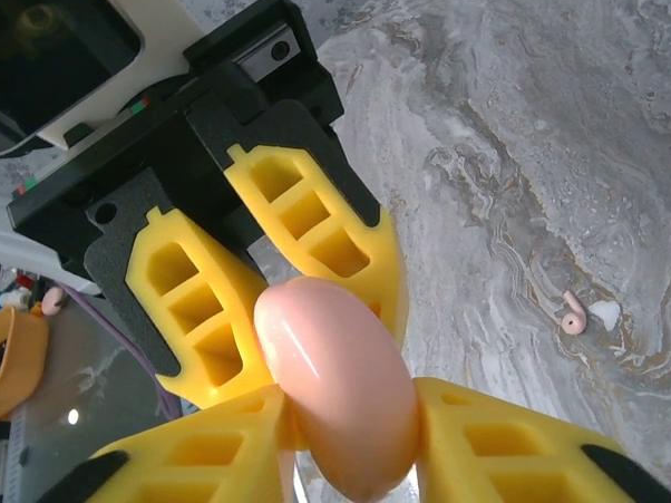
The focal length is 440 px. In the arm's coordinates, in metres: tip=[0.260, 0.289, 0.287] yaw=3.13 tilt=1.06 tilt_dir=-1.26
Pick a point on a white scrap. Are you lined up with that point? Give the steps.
White scrap: at (604, 312)
Spot straight below the gripper: (353, 400)
Offset right in the picture ≈ 0.057 m
Offset up in the picture ≈ 0.090 m
Picture right, in the arm's axes = (cos(yaw), sin(yaw)) = (cos(3.13), sin(3.13)) = (-1.000, 0.012)
Picture up, in the arm's axes = (-sin(yaw), cos(yaw)) = (-0.012, -1.000)
Move = offset right × picture right + offset up × picture up = 0.057 × (-1.000, 0.012) + 0.090 × (-0.012, -1.000) = (-0.058, -0.089) m
Goal = tip + move = (0.260, 0.289) + (-0.058, -0.089) = (0.202, 0.200) m
Length of the move = √((-0.058)² + (-0.089)²) = 0.106 m
Lined up (within 0.02 m)? 0.106 ≥ 0.02, so no
